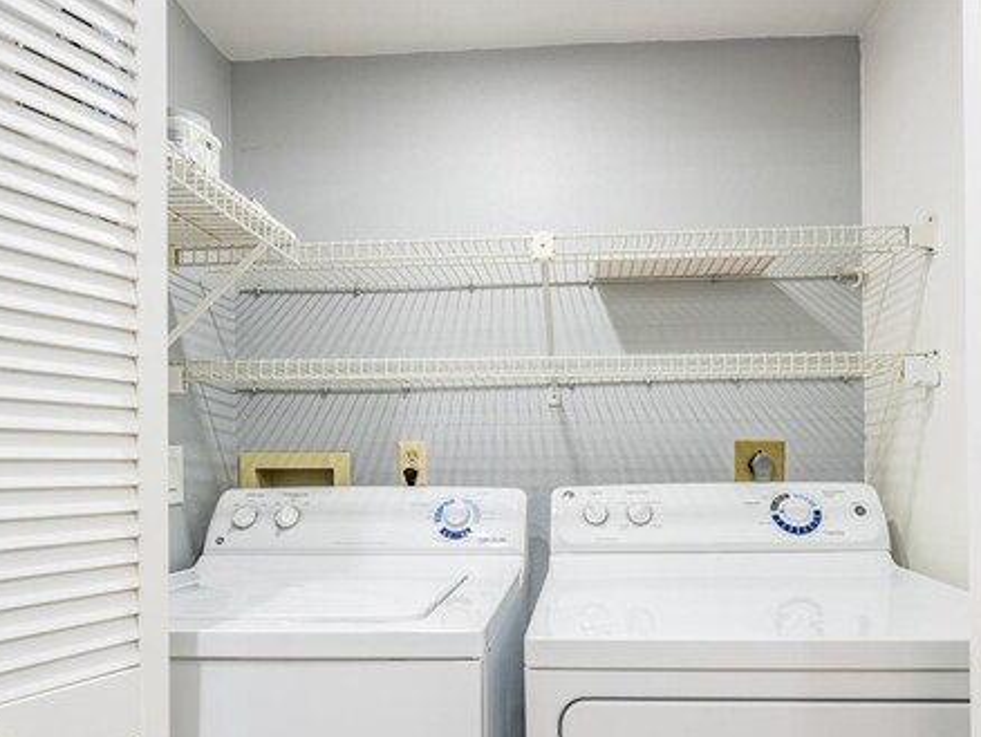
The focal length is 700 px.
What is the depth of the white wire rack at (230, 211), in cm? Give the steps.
Edges: (167, 169), (296, 258)
Actual size ≈ 34.9 cm
Size in the image = sqrt((296 - 167)^2 + (258 - 169)^2) = 157 px
Distance = focal length * actual size / size in the image = 700 * 34.9 / 157 = 155.6 cm
